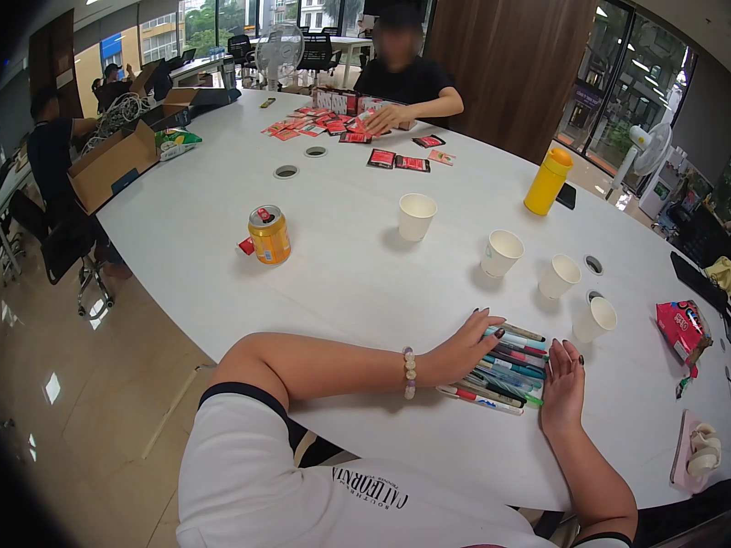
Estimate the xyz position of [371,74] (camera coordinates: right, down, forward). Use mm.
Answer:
(4, -847, 984)

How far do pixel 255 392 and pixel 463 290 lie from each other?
0.369 m

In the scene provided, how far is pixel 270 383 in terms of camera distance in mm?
268

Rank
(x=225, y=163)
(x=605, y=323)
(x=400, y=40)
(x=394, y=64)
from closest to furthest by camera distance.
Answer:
1. (x=605, y=323)
2. (x=225, y=163)
3. (x=400, y=40)
4. (x=394, y=64)

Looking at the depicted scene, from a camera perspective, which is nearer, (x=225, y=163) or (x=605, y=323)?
(x=605, y=323)

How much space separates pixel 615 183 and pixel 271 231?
1.822 meters

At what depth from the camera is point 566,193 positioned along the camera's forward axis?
0.691 m

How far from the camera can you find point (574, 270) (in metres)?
0.416

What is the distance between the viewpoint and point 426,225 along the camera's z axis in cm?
50.8

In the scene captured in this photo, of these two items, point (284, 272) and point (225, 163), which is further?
point (225, 163)

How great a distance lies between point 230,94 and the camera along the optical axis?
938 mm

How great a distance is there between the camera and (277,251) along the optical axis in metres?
0.444

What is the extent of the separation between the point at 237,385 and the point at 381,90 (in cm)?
112.2

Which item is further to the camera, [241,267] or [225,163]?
[225,163]

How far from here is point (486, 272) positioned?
488mm

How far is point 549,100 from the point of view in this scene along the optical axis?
1.038 metres

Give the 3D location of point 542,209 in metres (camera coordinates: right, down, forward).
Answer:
(0.451, -0.160, 0.603)

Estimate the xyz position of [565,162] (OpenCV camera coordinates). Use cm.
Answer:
(46.4, -25.9, 49.8)

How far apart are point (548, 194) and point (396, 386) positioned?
58.4 cm

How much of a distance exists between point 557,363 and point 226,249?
1.969 feet

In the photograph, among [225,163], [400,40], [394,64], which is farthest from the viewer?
[394,64]

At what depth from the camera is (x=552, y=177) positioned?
20.99 inches

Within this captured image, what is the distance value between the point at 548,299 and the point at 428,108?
64.0 centimetres
